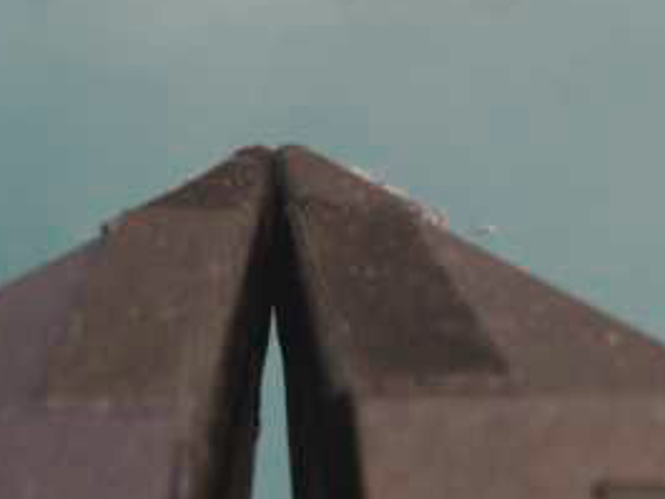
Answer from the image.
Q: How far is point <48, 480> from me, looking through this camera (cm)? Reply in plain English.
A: Measured from the camera, point <48, 480> is 7.8 centimeters away.
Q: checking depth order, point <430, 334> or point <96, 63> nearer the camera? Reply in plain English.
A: Depth-wise, of point <430, 334> and point <96, 63>, the nearer is point <430, 334>.
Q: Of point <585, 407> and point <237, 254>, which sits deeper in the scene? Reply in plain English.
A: In this photo, of point <585, 407> and point <237, 254>, the more distant one is point <237, 254>.
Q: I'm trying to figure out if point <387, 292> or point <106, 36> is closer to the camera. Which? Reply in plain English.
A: Comparing point <387, 292> and point <106, 36>, the smaller distance from the camera belongs to point <387, 292>.
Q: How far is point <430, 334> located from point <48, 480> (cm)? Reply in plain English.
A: In the real scene, point <430, 334> and point <48, 480> are separated by 2.7 centimeters, point to point.
